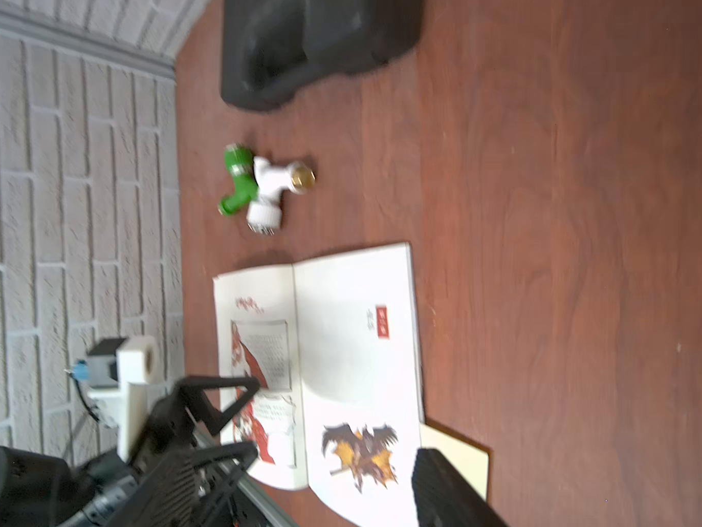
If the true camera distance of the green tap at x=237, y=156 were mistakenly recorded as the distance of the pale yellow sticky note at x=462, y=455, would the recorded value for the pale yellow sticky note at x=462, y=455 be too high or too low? too high
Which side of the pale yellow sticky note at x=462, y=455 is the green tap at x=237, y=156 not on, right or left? right
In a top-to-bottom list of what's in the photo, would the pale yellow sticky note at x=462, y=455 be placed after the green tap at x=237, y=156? yes
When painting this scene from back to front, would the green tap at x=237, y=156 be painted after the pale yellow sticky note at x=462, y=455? no
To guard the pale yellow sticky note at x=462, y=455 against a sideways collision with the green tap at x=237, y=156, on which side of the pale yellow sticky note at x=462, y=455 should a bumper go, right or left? left
